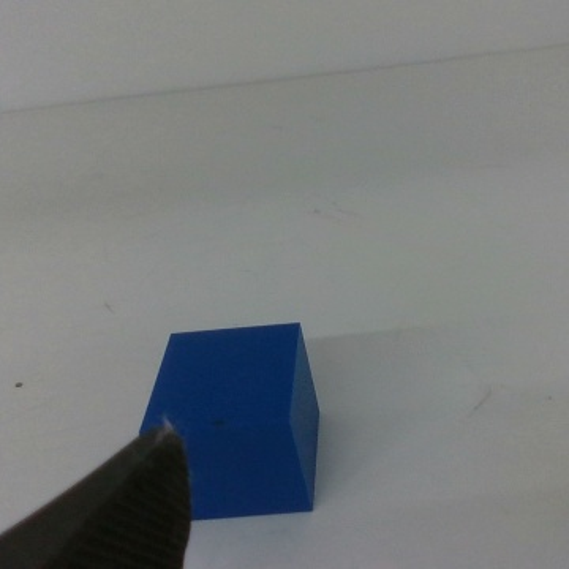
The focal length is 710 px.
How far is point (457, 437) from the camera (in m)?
0.291
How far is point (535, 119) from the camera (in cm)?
50.8
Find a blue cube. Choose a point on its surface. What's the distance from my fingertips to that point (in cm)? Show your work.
Where the fingertips would meet: at (406, 473), depth ≈ 11.9 cm
Blue cube: at (234, 397), depth ≈ 25.0 cm
Forward = object depth − fingertip depth = 25.0 − 11.9 = 13.1 cm
Right of the fingertips ≈ -5.3 cm
Down from the fingertips ≈ 0.8 cm
Straight-line distance = √(forward² + right² + down²) = √(13.1² + (-5.3)² + 0.8²) = 14.2 cm
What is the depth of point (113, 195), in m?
0.483
